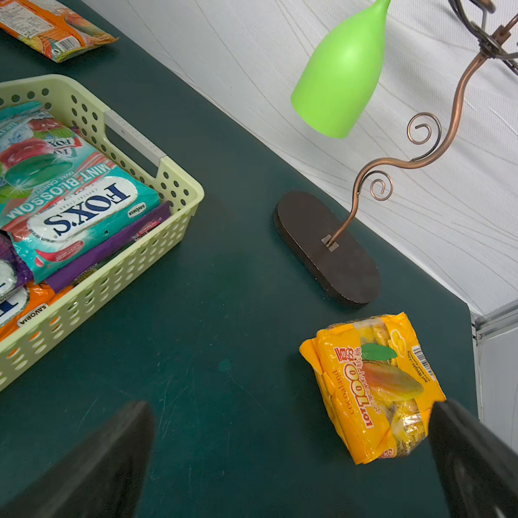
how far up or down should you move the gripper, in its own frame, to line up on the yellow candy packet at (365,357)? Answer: It's 7.2 inches down in the gripper's frame.
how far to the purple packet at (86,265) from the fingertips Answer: The purple packet at (86,265) is 10.8 inches away.
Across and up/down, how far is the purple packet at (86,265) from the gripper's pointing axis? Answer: Shift 7.8 inches left and 1.9 inches down.
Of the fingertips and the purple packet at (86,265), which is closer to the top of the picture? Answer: The purple packet at (86,265) is closer to the top edge than the fingertips.
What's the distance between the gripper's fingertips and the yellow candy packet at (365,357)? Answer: 11.5 inches from the fingertips.
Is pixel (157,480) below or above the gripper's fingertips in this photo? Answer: Pixel (157,480) appears below the gripper's fingertips in the photo.
